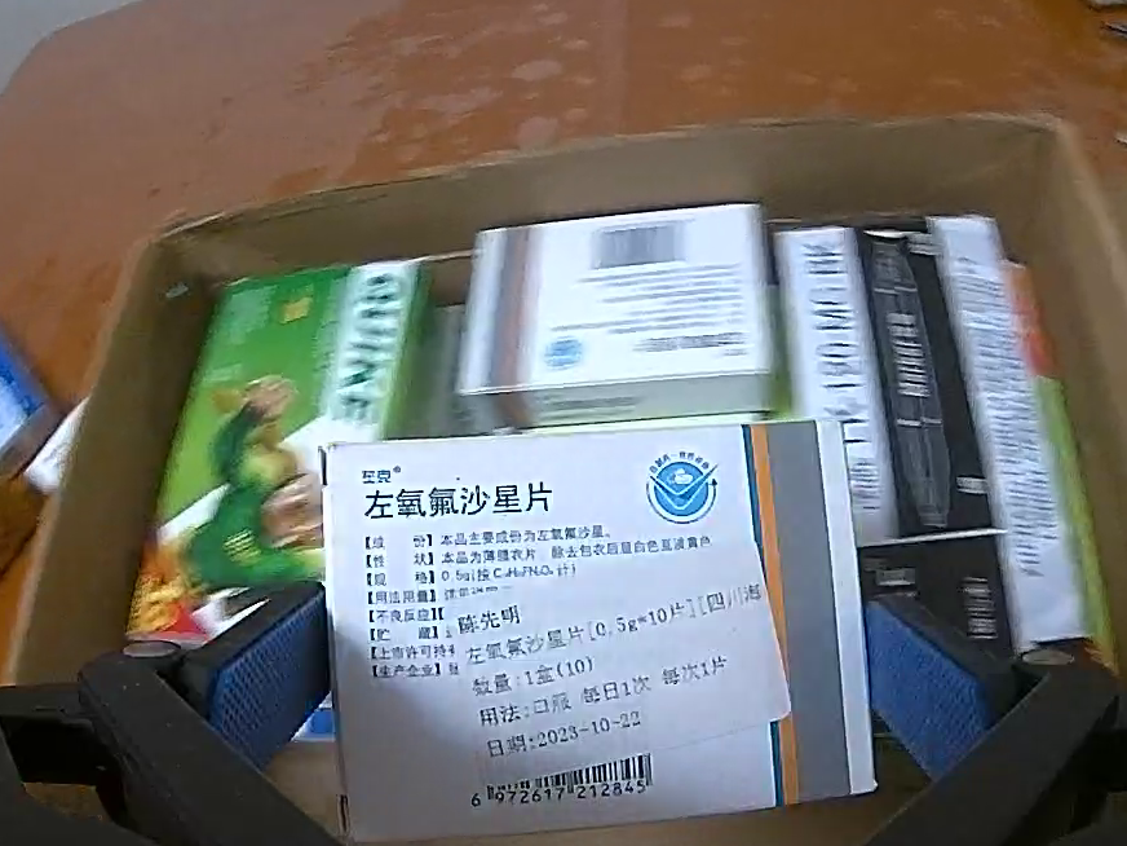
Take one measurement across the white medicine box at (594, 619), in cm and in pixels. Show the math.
Actual size ≈ 5.6 cm
Endpoints: (581, 429), (609, 826)
Size in the image = √((609 - 581)² + (826 - 429)²) = 398 px
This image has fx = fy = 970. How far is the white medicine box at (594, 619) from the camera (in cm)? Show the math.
Distance = focal length · actual size / size in the image = 970 · 5.6 / 398 = 13.6 cm
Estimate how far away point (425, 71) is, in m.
0.495
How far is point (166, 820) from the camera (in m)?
0.064
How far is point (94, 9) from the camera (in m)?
1.282
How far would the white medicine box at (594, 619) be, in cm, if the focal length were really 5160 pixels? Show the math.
Distance = focal length · actual size / size in the image = 5160 · 5.6 / 398 = 72.6 cm
